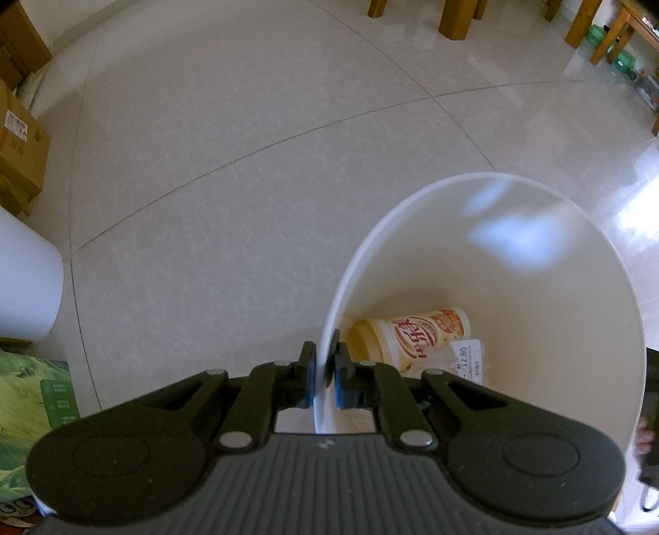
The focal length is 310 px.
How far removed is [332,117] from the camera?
49.8cm

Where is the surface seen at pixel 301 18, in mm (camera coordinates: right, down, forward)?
(-75, -741, 629)

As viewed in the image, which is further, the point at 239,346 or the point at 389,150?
the point at 389,150

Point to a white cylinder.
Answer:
[29,280]

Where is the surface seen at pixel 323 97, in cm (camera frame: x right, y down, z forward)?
(-0.8, -35.2, 51.5)

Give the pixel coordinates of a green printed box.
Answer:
[32,407]

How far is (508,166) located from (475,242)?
39.0cm

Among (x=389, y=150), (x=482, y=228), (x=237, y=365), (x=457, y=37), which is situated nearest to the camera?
(x=482, y=228)

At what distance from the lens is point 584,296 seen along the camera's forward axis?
7.44 inches

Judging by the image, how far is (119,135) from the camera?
0.50 metres

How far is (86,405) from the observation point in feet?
1.12

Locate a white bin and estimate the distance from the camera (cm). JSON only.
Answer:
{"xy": [514, 263], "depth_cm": 22.6}

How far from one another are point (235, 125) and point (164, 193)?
17.6cm

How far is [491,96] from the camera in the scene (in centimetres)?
54.2

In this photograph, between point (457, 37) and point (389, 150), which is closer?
point (389, 150)

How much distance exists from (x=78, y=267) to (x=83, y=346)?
0.14m

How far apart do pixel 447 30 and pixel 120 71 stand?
0.94 m

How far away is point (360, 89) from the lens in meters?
0.53

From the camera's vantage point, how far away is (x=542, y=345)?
23.3cm

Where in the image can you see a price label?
(463, 358)

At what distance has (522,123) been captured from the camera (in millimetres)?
520
